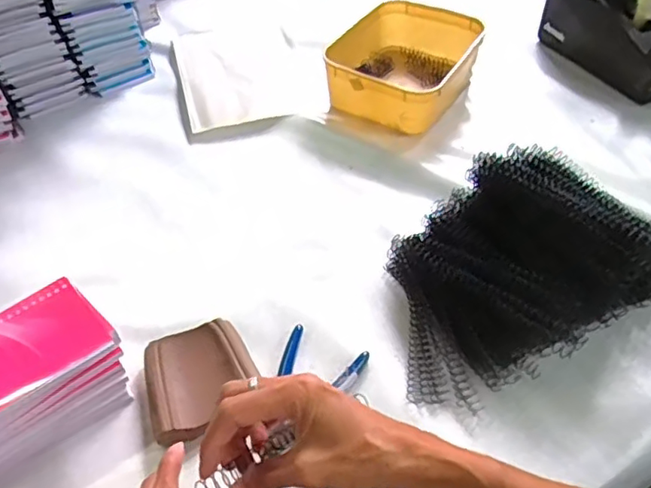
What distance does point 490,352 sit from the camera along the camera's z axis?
0.46 m

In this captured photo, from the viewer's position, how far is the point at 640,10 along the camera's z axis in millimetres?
746

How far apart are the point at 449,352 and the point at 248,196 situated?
295 millimetres

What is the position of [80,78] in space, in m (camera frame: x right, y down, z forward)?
(-0.332, -0.223, 0.781)

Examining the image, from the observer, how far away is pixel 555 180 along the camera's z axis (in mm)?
506

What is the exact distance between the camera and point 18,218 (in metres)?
0.63

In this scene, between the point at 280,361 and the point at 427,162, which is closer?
the point at 280,361

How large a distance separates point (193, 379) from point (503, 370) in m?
0.25

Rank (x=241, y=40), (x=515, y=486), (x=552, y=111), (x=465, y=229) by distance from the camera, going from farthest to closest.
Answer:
1. (x=241, y=40)
2. (x=552, y=111)
3. (x=465, y=229)
4. (x=515, y=486)

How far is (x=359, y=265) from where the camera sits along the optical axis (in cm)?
57.4

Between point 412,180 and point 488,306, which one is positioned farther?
point 412,180

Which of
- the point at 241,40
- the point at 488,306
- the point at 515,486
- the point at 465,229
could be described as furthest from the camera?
the point at 241,40

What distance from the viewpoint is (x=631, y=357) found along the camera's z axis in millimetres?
483

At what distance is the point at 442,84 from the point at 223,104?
28.1cm

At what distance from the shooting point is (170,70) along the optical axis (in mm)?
831

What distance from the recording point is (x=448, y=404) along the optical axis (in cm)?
45.5

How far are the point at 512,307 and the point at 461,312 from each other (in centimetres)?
4.1

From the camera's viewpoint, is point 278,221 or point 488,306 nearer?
point 488,306

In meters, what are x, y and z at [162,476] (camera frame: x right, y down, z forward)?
(-0.098, 0.141, 0.347)

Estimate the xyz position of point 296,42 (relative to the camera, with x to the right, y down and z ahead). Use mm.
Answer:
(-45, -308, 887)

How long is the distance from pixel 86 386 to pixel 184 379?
72 mm

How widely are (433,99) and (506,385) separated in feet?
1.16

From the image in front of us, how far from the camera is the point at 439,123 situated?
2.349 ft
